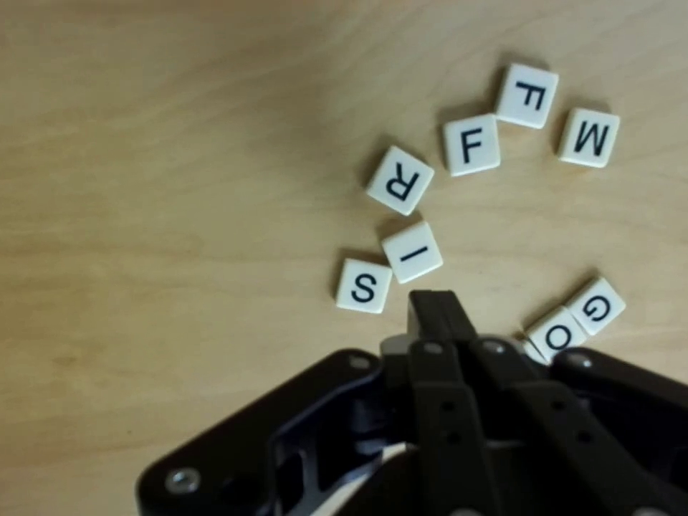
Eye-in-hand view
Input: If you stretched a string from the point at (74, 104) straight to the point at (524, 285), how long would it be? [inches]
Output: 6.8
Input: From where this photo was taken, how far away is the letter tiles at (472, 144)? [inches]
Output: 7.3
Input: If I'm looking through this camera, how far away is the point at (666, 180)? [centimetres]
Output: 20.4
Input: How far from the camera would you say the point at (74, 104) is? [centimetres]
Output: 16.8
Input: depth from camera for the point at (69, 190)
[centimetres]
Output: 17.5
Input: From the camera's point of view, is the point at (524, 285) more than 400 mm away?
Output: Nope
